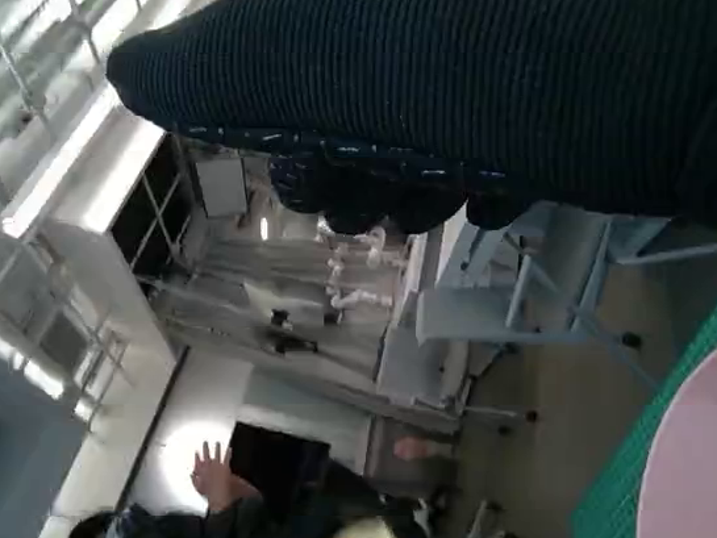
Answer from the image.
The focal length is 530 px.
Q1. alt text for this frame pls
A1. A tilted view of a room with pale chairs and white robot arms, partly blocked by a dark ribbed object.

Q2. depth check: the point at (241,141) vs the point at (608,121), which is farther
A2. the point at (241,141)

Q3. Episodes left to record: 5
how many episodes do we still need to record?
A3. 5 episodes

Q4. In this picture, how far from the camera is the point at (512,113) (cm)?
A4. about 6.7 cm

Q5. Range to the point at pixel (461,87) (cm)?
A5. about 6.8 cm

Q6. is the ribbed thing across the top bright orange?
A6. No, it's very dark, nearly black

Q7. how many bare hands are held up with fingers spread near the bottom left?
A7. One

